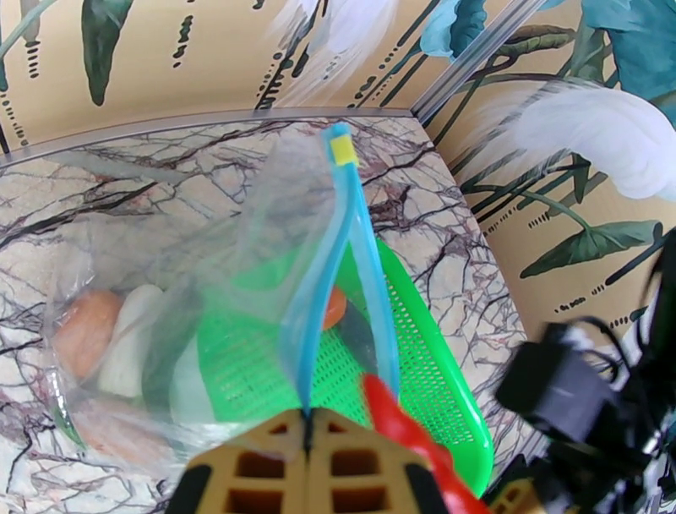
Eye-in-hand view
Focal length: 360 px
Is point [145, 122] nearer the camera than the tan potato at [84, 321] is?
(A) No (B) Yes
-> A
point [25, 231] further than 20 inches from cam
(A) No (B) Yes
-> A
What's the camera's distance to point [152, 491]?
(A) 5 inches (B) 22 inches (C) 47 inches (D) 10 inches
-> D
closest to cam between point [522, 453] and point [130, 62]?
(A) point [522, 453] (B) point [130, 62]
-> B
